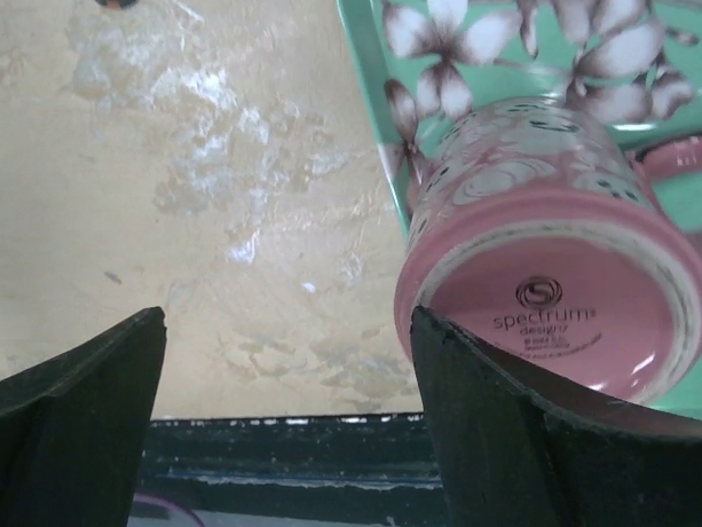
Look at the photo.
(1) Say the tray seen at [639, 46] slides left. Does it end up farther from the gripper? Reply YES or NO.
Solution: NO
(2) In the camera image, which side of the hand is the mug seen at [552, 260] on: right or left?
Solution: Right
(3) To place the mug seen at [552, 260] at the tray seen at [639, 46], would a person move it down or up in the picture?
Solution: Up
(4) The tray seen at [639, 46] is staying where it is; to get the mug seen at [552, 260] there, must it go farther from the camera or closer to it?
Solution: Farther
